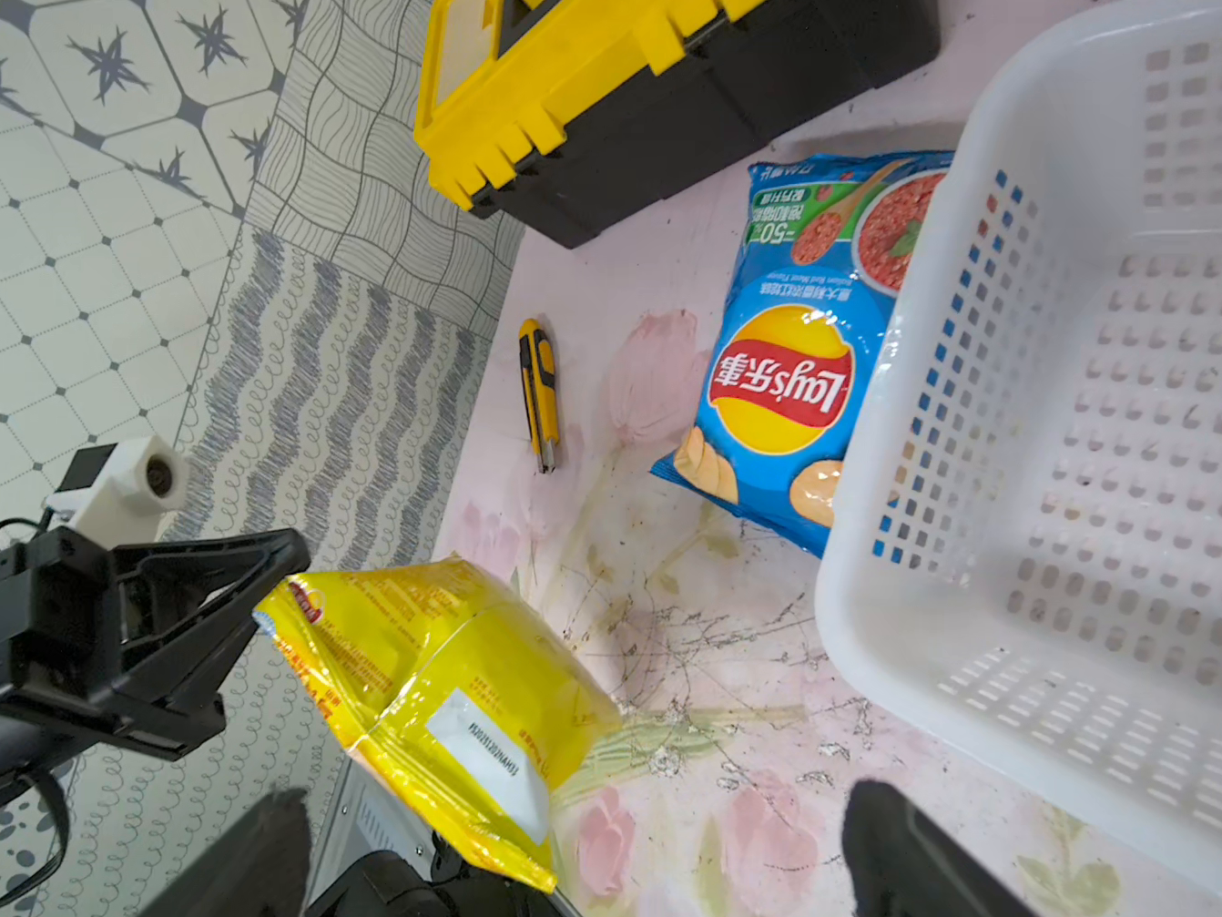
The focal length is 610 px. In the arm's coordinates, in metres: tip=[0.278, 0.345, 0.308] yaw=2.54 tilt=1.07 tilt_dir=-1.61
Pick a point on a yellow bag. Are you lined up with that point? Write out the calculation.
Yellow bag: pixel (442, 677)
Spot straight below the gripper: (1001, 763)
Error right in the image ≈ -0.170 m
Error up in the image ≈ 0.032 m
Image right, in the arm's axes = (cos(yaw), sin(yaw)) = (cos(2.54), sin(2.54)) = (-0.824, 0.566)
Image up, in the arm's axes = (-sin(yaw), cos(yaw)) = (-0.566, -0.824)
Move = error right × image right + error up × image up = -0.170 × (-0.824, 0.566) + 0.032 × (-0.566, -0.824) = (0.122, -0.123) m
New position = tip + move = (0.278, 0.345) + (0.122, -0.123) = (0.400, 0.222) m
Length of the move = √(0.122² + (-0.123)²) = 0.173 m
Lined up (within 0.02 m)? 0.173 ≥ 0.02, so no
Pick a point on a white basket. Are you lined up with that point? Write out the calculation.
White basket: pixel (1145, 484)
Spot straight below the gripper: (1001, 763)
Error right in the image ≈ 0.079 m
Error up in the image ≈ 0.110 m
Image right, in the arm's axes = (cos(yaw), sin(yaw)) = (cos(2.54), sin(2.54)) = (-0.824, 0.566)
Image up, in the arm's axes = (-sin(yaw), cos(yaw)) = (-0.566, -0.824)
Move = error right × image right + error up × image up = 0.079 × (-0.824, 0.566) + 0.110 × (-0.566, -0.824) = (-0.127, -0.046) m
New position = tip + move = (0.278, 0.345) + (-0.127, -0.046) = (0.151, 0.299) m
Length of the move = √((-0.127)² + (-0.046)²) = 0.135 m
Lined up (within 0.02 m)? 0.135 ≥ 0.02, so no
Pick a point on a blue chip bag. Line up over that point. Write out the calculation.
Blue chip bag: pixel (836, 211)
Spot straight below the gripper: (1001, 763)
Error right in the image ≈ -0.006 m
Error up in the image ≈ 0.256 m
Image right, in the arm's axes = (cos(yaw), sin(yaw)) = (cos(2.54), sin(2.54)) = (-0.824, 0.566)
Image up, in the arm's axes = (-sin(yaw), cos(yaw)) = (-0.566, -0.824)
Move = error right × image right + error up × image up = -0.006 × (-0.824, 0.566) + 0.256 × (-0.566, -0.824) = (-0.140, -0.214) m
New position = tip + move = (0.278, 0.345) + (-0.140, -0.214) = (0.138, 0.131) m
Length of the move = √((-0.140)² + (-0.214)²) = 0.256 m
Already lined up (within 0.02 m)? 0.256 ≥ 0.02, so no
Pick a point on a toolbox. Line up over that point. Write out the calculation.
Toolbox: pixel (623, 59)
Spot straight below the gripper: (1001, 763)
Error right in the image ≈ -0.088 m
Error up in the image ≈ 0.367 m
Image right, in the arm's axes = (cos(yaw), sin(yaw)) = (cos(2.54), sin(2.54)) = (-0.824, 0.566)
Image up, in the arm's axes = (-sin(yaw), cos(yaw)) = (-0.566, -0.824)
Move = error right × image right + error up × image up = -0.088 × (-0.824, 0.566) + 0.367 × (-0.566, -0.824) = (-0.135, -0.352) m
New position = tip + move = (0.278, 0.345) + (-0.135, -0.352) = (0.143, -0.007) m
Length of the move = √((-0.135)² + (-0.352)²) = 0.377 m
Already lined up (within 0.02 m)? 0.377 ≥ 0.02, so no
